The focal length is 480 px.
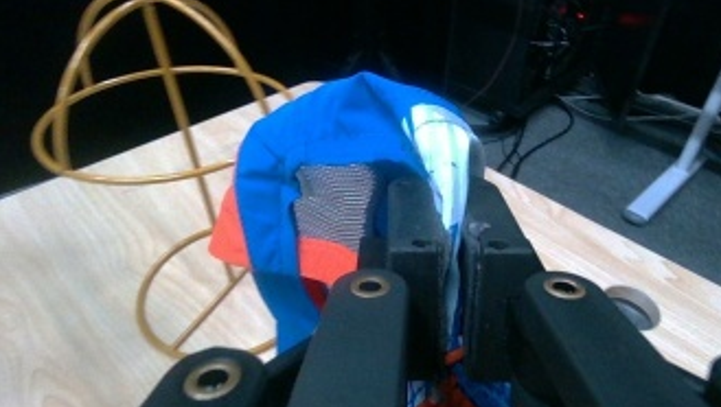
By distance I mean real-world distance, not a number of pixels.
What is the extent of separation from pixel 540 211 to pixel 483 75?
1.182 m

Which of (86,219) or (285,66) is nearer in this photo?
(86,219)

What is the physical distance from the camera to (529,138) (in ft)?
5.667

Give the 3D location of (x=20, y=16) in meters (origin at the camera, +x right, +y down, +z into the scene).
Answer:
(-0.737, -0.408, 1.069)

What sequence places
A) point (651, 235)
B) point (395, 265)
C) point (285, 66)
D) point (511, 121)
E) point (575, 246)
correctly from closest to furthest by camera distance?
point (395, 265) → point (575, 246) → point (651, 235) → point (285, 66) → point (511, 121)

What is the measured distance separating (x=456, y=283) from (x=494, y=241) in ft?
0.043

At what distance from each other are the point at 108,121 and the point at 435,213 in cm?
141.0

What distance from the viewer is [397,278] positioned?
7.2cm

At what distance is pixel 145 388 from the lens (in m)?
0.367

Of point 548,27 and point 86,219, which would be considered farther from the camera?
point 548,27

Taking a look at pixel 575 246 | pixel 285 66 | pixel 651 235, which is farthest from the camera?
pixel 285 66

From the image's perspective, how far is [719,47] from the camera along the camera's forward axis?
1512 mm

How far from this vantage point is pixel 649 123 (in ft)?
5.916

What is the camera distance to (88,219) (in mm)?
516

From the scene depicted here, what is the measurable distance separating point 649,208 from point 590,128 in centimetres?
51.8

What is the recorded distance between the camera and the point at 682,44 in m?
1.585

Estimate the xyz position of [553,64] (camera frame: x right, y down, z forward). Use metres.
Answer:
(0.742, -0.536, 1.773)

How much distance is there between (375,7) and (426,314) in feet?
5.268

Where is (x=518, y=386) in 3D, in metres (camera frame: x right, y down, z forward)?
(0.025, 0.029, 0.075)

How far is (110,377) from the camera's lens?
1.227 feet

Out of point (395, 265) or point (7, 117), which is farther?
point (7, 117)

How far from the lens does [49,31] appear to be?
44.02 inches

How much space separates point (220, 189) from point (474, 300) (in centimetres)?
50.5
